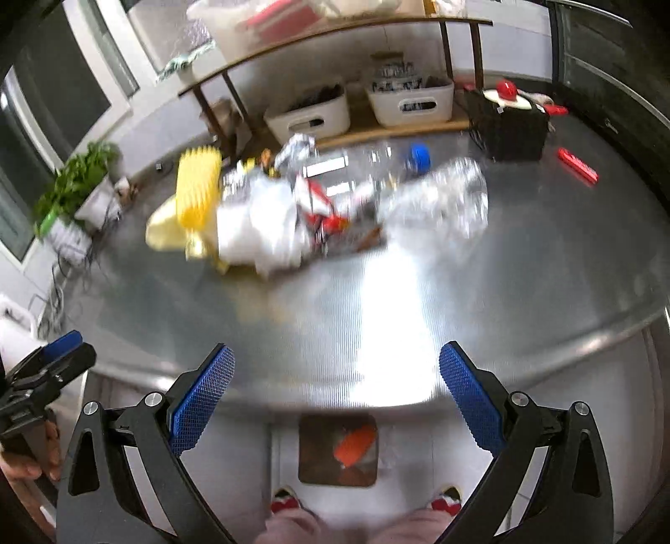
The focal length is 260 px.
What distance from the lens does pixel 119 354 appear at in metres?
0.263

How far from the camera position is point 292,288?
0.794 ft

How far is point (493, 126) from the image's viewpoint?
234mm

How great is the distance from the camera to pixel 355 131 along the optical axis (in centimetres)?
37.6

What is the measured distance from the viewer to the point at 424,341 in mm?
181

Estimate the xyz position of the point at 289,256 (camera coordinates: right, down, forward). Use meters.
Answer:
(-0.041, -0.017, 0.236)

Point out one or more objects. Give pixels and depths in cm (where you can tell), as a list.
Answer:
- blue cap (420, 157): 24.6 cm
- wooden shelf (203, 109): 32.0 cm
- black box (508, 125): 22.1 cm
- crushed clear bottle (443, 196)

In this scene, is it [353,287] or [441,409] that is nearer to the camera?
[441,409]

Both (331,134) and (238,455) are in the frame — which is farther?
(238,455)

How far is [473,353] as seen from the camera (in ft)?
0.538

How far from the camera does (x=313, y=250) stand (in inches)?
9.77

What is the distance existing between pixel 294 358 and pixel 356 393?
0.060 meters

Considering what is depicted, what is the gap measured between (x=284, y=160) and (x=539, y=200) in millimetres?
329

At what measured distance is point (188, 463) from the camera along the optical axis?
0.454 m

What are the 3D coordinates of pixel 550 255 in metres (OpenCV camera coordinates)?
(0.205, -0.018, 0.181)

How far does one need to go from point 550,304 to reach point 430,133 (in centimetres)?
30.0

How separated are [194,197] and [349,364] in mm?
188

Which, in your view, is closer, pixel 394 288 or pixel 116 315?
pixel 394 288
